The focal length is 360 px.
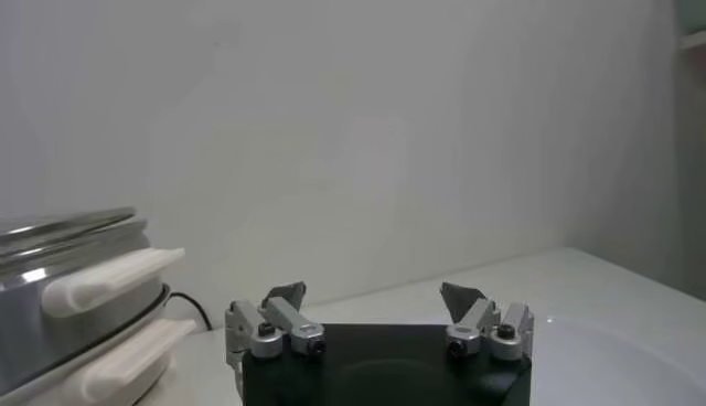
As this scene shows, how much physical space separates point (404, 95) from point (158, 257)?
0.44m

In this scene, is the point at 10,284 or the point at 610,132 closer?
the point at 10,284

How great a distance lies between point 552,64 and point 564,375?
0.47m

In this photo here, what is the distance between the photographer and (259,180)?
60.4 cm

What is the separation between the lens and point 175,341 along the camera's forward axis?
0.27m

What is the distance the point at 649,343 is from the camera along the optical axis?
13.11 inches

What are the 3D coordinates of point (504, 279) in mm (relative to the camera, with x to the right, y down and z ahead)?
(224, 114, 546)

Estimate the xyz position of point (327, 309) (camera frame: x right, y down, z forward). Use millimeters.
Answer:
(-50, 175, 602)

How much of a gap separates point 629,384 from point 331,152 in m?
0.46

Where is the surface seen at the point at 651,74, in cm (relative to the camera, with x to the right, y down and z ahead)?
(47.6, -21.0, 57.9)

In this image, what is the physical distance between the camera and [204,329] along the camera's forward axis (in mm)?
630

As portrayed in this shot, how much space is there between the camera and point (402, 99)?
0.58 metres

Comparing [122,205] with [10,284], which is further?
[122,205]

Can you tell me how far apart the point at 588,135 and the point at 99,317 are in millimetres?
684

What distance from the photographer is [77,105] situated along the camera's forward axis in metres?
0.60

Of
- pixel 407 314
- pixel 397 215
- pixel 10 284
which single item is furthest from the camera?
pixel 397 215

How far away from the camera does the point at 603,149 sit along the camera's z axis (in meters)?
0.59

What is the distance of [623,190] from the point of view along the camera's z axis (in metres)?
0.61

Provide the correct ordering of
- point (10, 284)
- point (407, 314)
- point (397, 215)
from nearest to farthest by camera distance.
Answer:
1. point (10, 284)
2. point (407, 314)
3. point (397, 215)

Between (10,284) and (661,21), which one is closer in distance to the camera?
(10,284)

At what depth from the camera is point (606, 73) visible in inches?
22.75

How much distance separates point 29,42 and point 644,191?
1044 mm

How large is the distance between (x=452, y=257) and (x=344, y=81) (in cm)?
34.3
